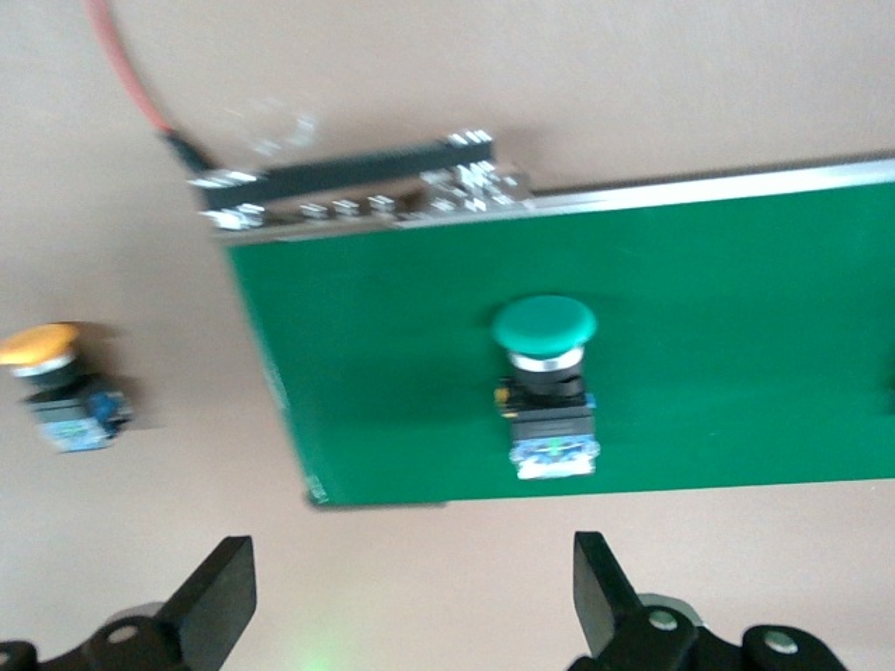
Which is farther from the spot the photo was taken from, the green button @ <539, 327> or the yellow-capped button @ <35, 345>?
Answer:
The yellow-capped button.
